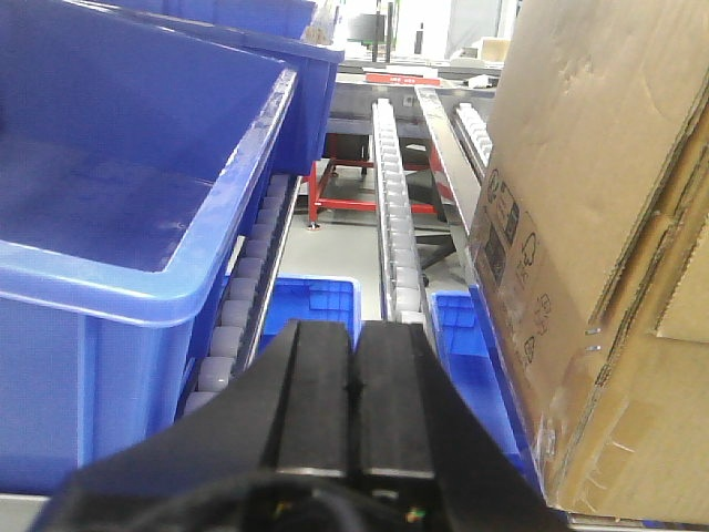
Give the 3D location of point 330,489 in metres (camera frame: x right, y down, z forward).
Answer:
(-0.001, 0.032, 0.070)

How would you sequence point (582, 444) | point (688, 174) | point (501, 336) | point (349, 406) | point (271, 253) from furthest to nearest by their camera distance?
point (271, 253)
point (501, 336)
point (582, 444)
point (688, 174)
point (349, 406)

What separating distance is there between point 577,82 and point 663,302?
13.8 cm

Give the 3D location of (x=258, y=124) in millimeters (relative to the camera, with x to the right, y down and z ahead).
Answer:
(-64, -90, 422)

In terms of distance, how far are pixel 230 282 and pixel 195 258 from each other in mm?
290

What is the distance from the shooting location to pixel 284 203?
664 mm

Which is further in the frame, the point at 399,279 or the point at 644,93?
the point at 399,279

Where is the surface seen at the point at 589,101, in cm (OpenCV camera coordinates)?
(13.2, -7.4, 29.2)

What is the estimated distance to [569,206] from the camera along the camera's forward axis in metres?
0.30

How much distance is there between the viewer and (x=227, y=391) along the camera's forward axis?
87 millimetres

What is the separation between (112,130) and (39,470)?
0.44 metres

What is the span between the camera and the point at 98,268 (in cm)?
20.9

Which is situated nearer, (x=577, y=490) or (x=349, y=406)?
(x=349, y=406)

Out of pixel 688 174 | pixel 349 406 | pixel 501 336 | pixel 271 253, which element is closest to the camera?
pixel 349 406

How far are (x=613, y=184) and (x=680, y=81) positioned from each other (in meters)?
0.05

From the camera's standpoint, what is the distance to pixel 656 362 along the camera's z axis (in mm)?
253

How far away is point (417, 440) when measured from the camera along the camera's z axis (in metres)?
0.08

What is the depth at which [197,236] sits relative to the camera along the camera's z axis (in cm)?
25.5

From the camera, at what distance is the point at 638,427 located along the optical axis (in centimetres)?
27.3

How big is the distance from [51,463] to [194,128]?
0.43 meters

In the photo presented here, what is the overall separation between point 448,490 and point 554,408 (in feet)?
0.88

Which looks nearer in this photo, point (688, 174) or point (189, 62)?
point (688, 174)

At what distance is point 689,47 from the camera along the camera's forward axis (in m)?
0.21
